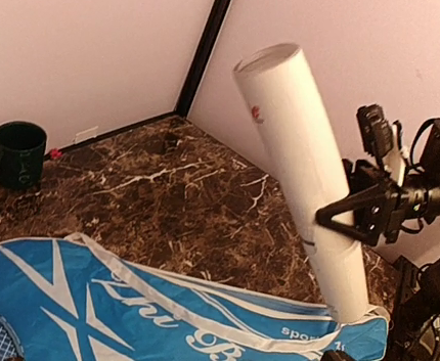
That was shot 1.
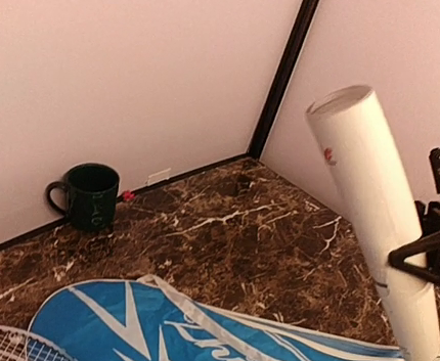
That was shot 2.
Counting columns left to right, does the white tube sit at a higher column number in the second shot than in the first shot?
yes

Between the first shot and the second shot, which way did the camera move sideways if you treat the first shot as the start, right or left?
left

